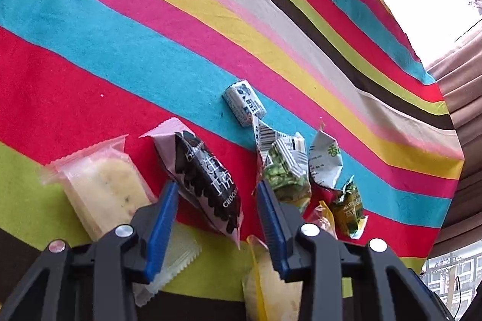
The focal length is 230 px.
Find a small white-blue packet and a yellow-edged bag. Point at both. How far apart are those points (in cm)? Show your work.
Small white-blue packet: pixel (244, 103), depth: about 17.8 cm
Yellow-edged bag: pixel (273, 300), depth: about 10.0 cm
Offset in the image plane: about 11.4 cm
Depth offset = 17.8 - 10.0 = 7.8 cm
Straight-line distance = sqrt(offset in the image plane^2 + depth offset^2) = sqrt(11.4^2 + 7.8^2) = 13.8 cm
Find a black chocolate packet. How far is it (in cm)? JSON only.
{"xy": [207, 178], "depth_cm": 11.9}
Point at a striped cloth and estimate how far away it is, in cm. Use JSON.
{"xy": [67, 39], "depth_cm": 13.2}
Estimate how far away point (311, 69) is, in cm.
30.2
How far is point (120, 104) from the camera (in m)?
0.14
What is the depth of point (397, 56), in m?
0.45
